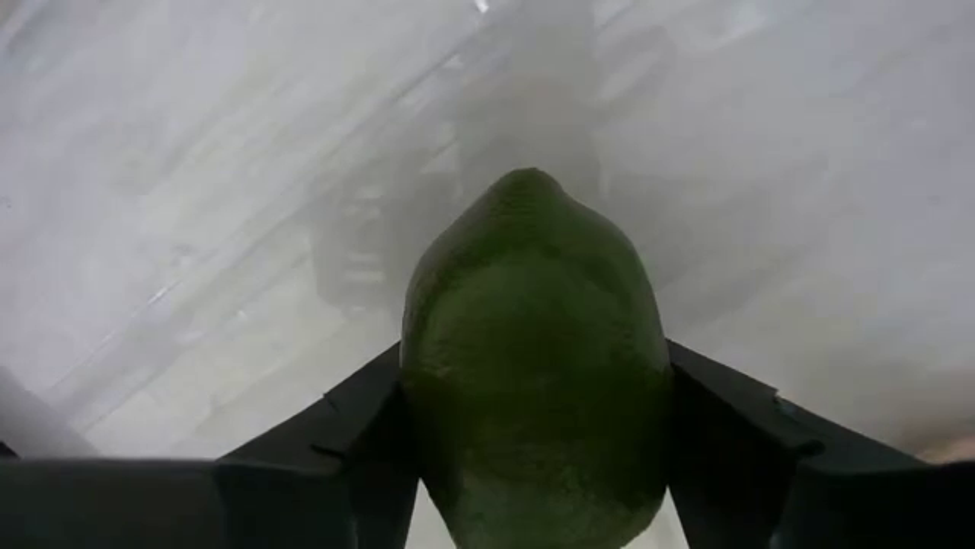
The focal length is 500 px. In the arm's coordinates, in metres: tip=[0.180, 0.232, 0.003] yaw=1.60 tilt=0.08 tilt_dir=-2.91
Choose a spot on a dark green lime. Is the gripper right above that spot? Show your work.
Dark green lime: pixel (533, 359)
Going straight down, the gripper lands at: (537, 365)
Gap right in the picture: about -0.003 m
Gap up in the picture: about 0.019 m
Picture right, in the arm's axes = (cos(yaw), sin(yaw)) = (cos(1.60), sin(1.60)) = (-0.029, 1.000)
Picture up, in the arm's axes = (-sin(yaw), cos(yaw)) = (-1.000, -0.029)
Move = gap right * picture right + gap up * picture up = -0.003 * (-0.029, 1.000) + 0.019 * (-1.000, -0.029) = (-0.019, -0.004) m
Goal = tip + move = (0.180, 0.232) + (-0.019, -0.004) = (0.161, 0.228) m
Length of the move = sqrt((-0.019)^2 + (-0.004)^2) = 0.019 m
Lined up (within 0.02 m)? 0.019 < 0.02, so yes
